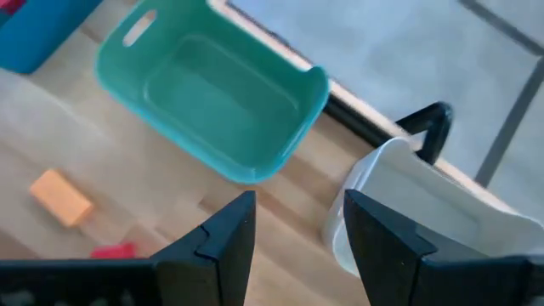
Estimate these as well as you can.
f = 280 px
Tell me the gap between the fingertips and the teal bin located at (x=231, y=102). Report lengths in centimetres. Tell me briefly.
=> The gap is 26 centimeters.
